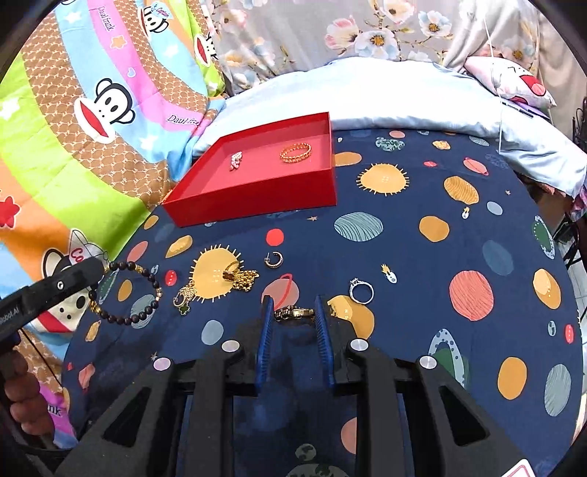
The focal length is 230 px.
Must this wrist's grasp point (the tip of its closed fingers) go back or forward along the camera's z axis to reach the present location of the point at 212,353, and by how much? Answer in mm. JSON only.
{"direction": "back", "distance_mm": 56}

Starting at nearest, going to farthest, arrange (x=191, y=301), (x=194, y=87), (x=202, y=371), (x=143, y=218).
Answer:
1. (x=202, y=371)
2. (x=191, y=301)
3. (x=143, y=218)
4. (x=194, y=87)

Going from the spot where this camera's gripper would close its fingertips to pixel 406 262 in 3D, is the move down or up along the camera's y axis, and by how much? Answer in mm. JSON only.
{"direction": "up", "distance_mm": 22}

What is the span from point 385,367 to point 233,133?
19.11 inches

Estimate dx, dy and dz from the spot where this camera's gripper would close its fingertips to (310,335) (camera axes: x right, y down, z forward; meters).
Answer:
(0.011, 0.033, 0.040)

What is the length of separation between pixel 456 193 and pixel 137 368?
42.2cm

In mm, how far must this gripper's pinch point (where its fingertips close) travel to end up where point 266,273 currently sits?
97

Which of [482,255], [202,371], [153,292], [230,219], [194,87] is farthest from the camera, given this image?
[194,87]

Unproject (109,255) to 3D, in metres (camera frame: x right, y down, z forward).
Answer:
(-0.354, 0.016, 0.326)

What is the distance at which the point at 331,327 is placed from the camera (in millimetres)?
92

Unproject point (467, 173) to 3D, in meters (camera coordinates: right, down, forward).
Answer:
(0.249, -0.106, 0.246)

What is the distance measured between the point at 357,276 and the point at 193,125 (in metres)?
0.619

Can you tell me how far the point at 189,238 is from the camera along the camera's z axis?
11.55 inches

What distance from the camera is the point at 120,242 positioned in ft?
1.146

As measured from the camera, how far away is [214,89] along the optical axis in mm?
802

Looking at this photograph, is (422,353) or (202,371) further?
(422,353)

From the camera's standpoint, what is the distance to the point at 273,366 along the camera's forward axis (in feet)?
0.518

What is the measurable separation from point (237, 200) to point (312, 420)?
0.791ft

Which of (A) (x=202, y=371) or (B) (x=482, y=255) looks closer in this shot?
(A) (x=202, y=371)

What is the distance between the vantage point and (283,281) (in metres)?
0.210

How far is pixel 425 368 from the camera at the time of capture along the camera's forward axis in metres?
0.062

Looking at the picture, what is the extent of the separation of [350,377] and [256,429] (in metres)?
0.116

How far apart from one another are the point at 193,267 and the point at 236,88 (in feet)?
3.940

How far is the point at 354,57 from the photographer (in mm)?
806

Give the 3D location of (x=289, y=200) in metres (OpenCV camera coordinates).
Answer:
(-0.006, -0.054, 0.259)

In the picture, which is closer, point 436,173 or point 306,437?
point 306,437

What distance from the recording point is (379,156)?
0.314 meters
